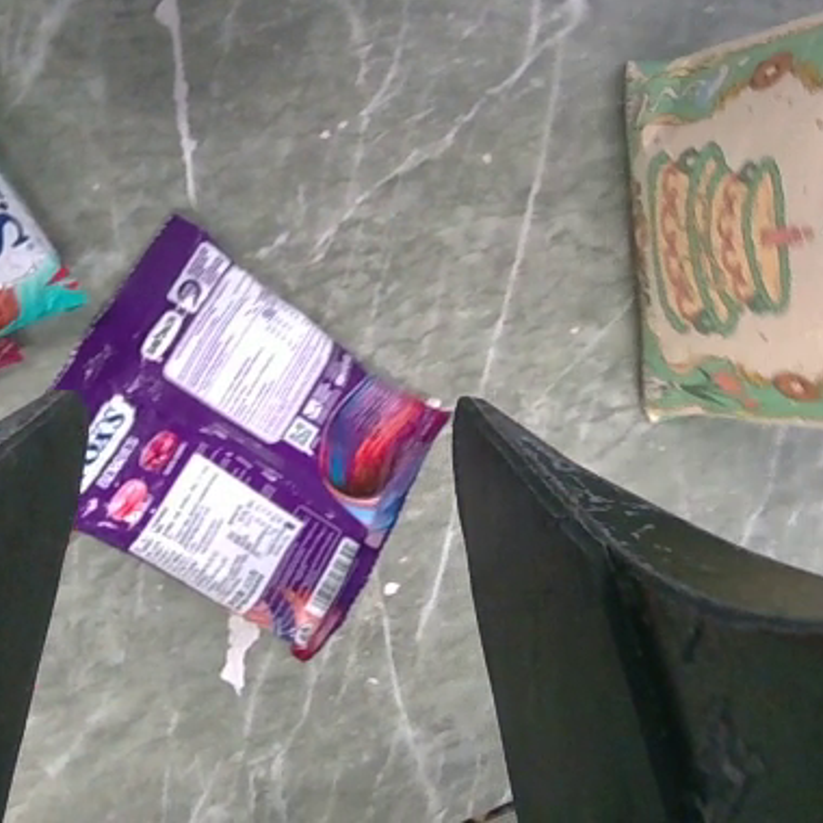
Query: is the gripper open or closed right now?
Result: It's open.
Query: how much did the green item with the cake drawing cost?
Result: Can't tell its price from the photo.
Query: The purple packet at (x=250, y=466) is on the left or the right of the end effector?
Result: Left
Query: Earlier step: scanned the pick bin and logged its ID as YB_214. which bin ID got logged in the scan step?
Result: The logged bin ID was YB_214.
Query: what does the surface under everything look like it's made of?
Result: It looks like grey stone or a marble-effect material with pale veins.
